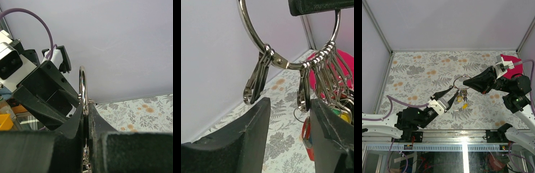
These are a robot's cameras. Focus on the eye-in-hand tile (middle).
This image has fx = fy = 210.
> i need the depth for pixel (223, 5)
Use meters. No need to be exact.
0.75 meters
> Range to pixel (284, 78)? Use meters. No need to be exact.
0.91 meters
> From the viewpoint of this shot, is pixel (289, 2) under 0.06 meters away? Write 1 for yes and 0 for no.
0
